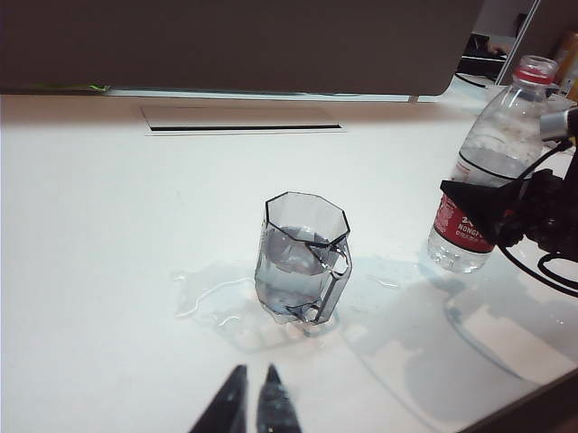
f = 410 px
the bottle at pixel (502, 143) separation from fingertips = 363 mm
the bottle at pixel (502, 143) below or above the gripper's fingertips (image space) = above
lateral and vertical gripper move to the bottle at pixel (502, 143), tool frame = right: 196 mm / down: 45 mm
